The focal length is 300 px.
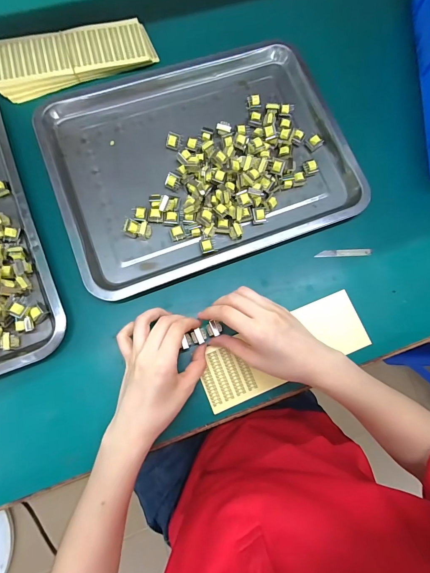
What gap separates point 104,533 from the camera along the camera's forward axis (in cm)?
28.5

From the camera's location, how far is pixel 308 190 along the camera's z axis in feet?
1.40

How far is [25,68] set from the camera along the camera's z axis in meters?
0.41

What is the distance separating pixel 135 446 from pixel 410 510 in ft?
0.77

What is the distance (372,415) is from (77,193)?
43.7cm

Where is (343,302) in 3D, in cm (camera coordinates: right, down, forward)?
(16.9, 2.1, 40.2)

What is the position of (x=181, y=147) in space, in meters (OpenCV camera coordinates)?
(-0.046, -0.193, 0.418)

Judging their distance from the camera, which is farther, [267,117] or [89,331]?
[267,117]

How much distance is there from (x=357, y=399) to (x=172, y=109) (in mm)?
444

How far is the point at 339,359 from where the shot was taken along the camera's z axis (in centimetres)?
31.9

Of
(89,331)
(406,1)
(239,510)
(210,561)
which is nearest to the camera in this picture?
(210,561)

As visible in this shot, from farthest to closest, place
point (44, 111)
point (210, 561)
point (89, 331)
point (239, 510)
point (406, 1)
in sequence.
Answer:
1. point (406, 1)
2. point (44, 111)
3. point (89, 331)
4. point (239, 510)
5. point (210, 561)

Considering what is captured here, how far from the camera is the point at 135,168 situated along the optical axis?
41.6 centimetres

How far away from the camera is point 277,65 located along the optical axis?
454mm

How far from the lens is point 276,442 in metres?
0.43

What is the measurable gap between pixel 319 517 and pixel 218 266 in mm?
268

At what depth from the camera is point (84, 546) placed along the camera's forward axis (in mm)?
281

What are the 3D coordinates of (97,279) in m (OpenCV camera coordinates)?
(-0.144, -0.009, 0.369)

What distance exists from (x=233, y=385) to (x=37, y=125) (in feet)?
1.37

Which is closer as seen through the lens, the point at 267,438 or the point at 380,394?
the point at 380,394

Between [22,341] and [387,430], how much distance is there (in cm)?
41.9

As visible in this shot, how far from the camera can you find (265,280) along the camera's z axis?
0.40m

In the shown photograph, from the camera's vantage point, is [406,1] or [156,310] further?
[406,1]
